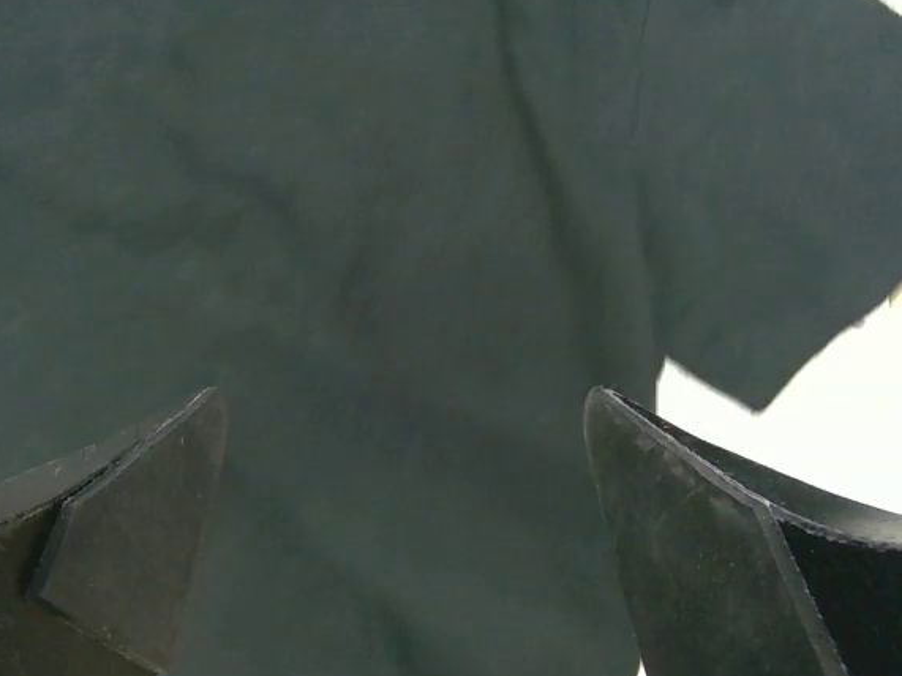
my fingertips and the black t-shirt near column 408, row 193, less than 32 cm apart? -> yes
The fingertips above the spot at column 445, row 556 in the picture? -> yes
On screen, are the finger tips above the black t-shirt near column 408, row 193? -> no
